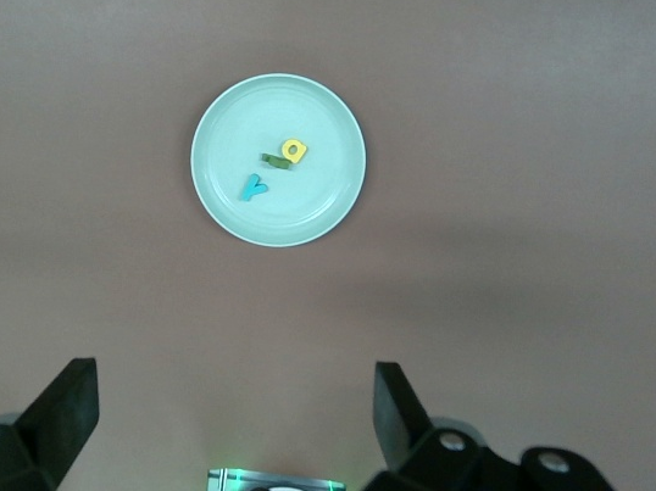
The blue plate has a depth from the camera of 21.4 in.
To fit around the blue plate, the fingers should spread 7.8 in.
